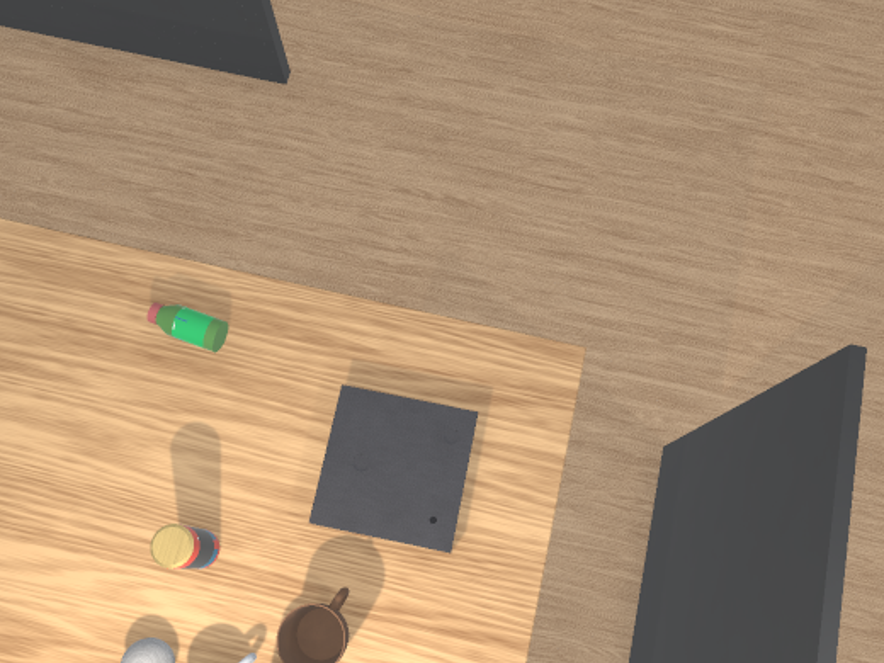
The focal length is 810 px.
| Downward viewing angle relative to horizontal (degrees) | 73 |
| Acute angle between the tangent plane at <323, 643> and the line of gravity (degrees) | 90 |
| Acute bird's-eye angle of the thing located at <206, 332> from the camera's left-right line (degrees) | 20 |
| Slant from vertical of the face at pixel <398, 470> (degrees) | 90 |
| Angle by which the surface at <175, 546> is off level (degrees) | 0 |
